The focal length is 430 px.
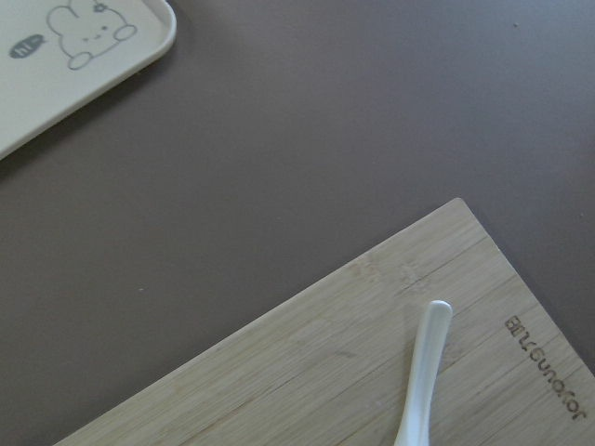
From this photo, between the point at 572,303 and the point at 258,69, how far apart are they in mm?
284

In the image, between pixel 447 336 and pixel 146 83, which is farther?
pixel 146 83

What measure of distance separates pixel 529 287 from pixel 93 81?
1.152 ft

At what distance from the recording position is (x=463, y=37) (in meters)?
0.358

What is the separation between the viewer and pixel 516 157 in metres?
0.327

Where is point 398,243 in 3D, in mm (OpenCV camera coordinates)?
(68, 12, 293)

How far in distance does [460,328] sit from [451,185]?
0.104 m

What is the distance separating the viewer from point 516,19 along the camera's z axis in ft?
1.200

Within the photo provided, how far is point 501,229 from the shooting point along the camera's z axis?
1.014 ft

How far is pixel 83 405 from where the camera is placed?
0.263 metres

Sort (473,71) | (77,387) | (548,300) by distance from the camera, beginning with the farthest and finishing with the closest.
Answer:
(473,71) > (548,300) > (77,387)

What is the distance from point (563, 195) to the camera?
31.9cm

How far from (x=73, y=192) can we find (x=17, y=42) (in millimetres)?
140

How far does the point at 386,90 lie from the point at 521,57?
0.393 feet

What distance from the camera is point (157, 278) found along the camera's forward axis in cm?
28.8

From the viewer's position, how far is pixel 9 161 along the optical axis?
1.013 feet

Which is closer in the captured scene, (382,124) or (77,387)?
(77,387)

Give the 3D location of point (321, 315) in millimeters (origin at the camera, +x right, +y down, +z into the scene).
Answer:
(15, 58, 277)

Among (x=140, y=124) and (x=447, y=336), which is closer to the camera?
(x=447, y=336)

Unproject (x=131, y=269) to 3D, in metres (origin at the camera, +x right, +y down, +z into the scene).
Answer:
(-0.111, 0.030, 0.289)

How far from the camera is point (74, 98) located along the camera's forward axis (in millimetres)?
320

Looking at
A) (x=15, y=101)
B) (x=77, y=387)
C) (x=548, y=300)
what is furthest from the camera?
(x=15, y=101)

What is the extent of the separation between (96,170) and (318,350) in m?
0.200
